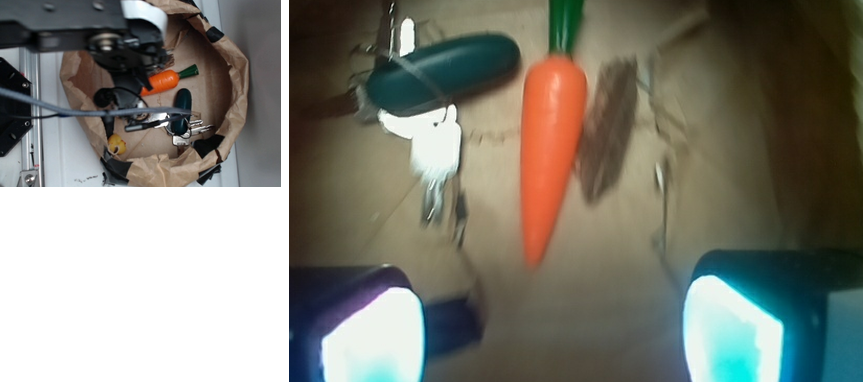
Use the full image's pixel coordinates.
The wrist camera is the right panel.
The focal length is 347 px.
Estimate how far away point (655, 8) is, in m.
0.176
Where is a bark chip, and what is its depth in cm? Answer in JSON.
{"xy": [608, 128], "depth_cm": 17.4}
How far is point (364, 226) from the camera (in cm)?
17.1
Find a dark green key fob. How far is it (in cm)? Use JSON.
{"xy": [443, 72], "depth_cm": 16.3}
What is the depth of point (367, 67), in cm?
17.3
